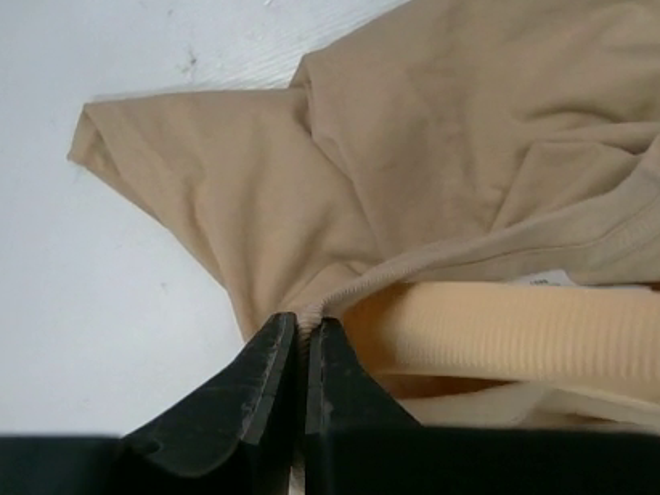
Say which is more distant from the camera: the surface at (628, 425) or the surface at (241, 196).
surface at (241, 196)
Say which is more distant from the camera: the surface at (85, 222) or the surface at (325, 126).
surface at (85, 222)
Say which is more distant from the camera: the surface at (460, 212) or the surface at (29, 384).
surface at (29, 384)
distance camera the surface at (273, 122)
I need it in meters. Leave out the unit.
0.347
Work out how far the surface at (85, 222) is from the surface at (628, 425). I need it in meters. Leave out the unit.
0.335
